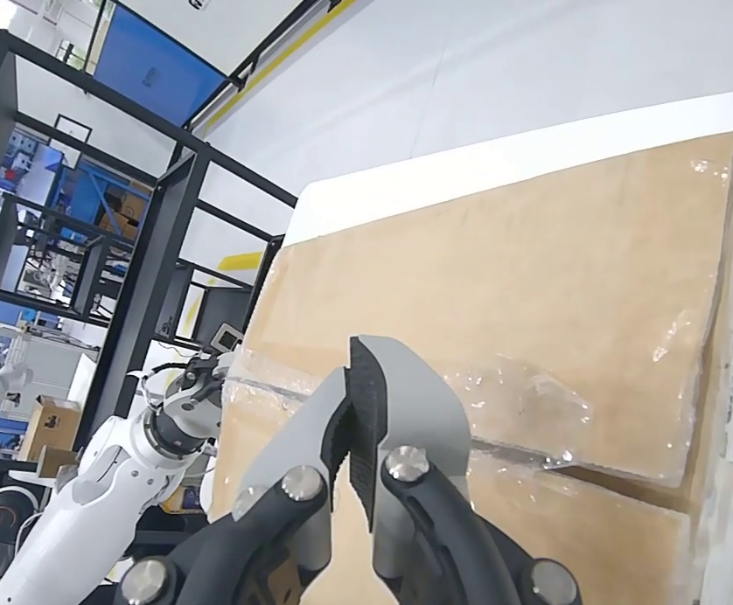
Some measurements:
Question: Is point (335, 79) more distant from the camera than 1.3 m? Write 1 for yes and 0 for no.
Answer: 1

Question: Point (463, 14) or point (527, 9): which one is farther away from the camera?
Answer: point (463, 14)

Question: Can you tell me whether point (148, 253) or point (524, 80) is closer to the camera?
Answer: point (148, 253)

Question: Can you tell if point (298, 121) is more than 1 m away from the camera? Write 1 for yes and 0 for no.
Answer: 1

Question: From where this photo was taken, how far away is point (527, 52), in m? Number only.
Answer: 1.30

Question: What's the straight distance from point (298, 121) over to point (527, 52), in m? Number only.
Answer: 1.37

